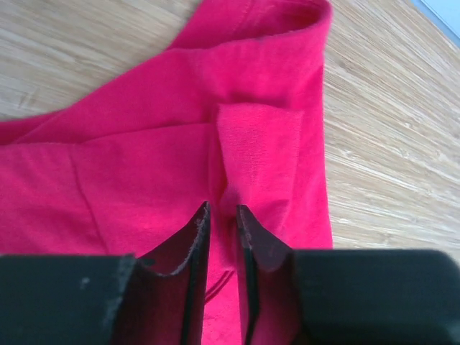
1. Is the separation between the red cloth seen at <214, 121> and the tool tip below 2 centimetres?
No.
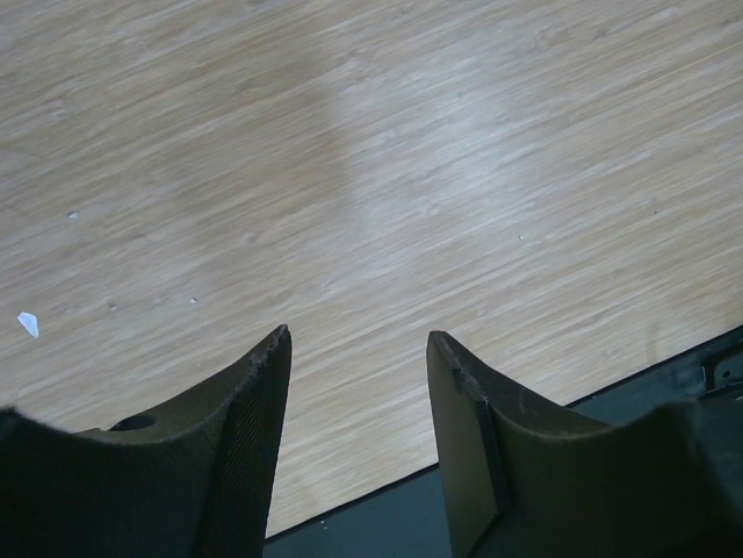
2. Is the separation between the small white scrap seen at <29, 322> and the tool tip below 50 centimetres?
Yes.
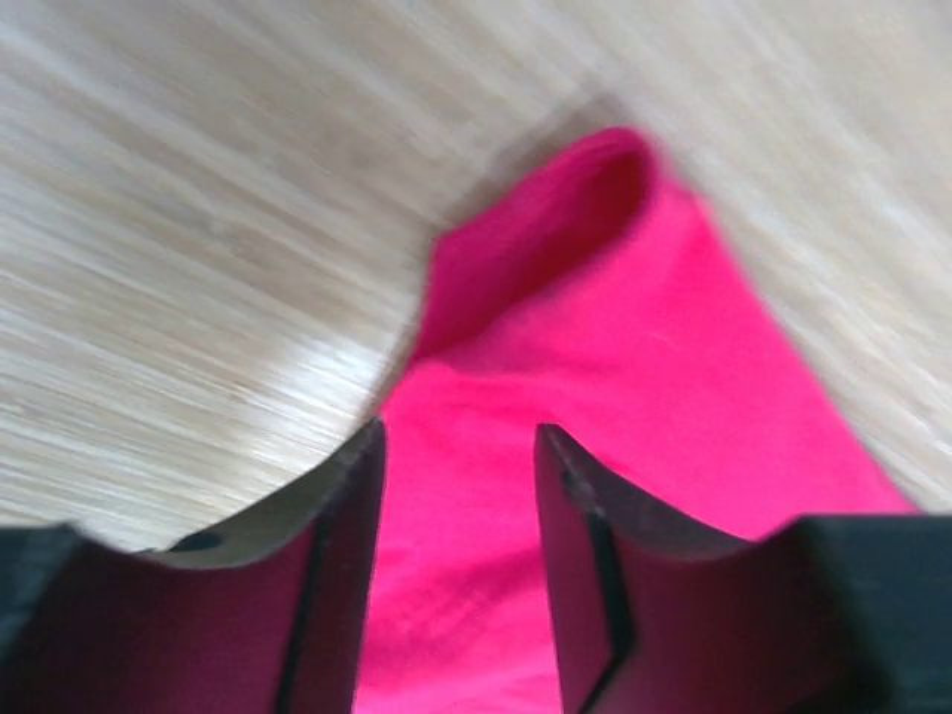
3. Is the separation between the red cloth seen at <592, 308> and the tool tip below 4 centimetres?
No.
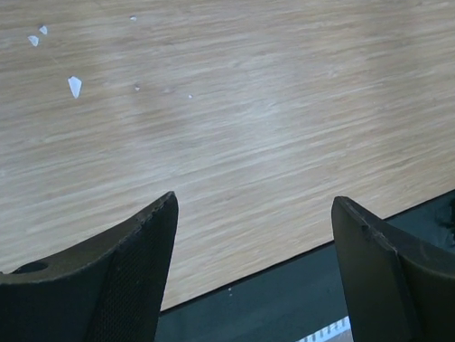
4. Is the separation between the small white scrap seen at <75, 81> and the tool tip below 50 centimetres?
Yes.
